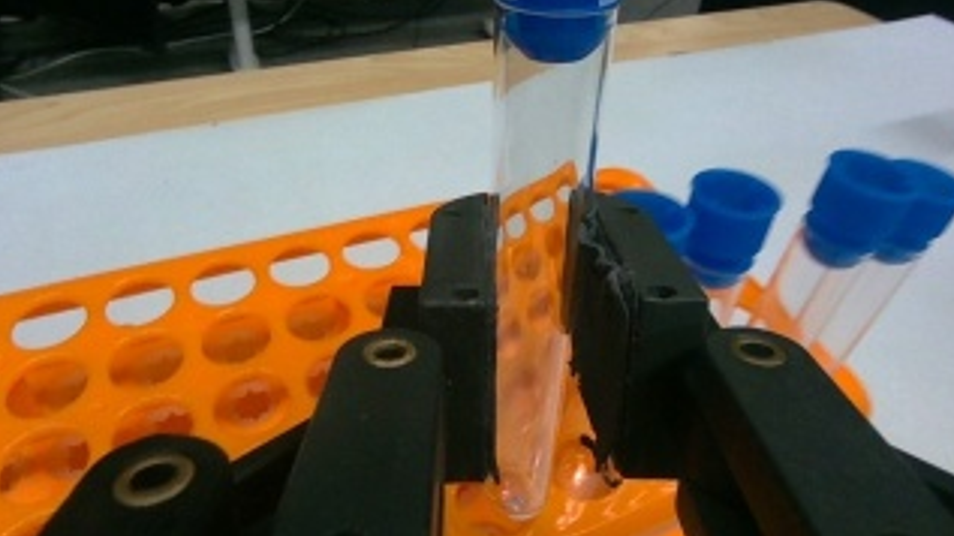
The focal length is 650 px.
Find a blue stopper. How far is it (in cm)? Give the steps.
Location: (735, 203)
Opposite edges: (694, 215), (763, 245)
Apparent size = √((763 - 694)² + (245 - 215)²) = 75 px
True size ≈ 1.4 cm
Distance = focal length · true size / apparent size = 650 · 1.4 / 75 = 12.1 cm
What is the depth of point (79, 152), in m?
0.32
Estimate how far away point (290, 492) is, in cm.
5.3
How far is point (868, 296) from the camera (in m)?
0.15
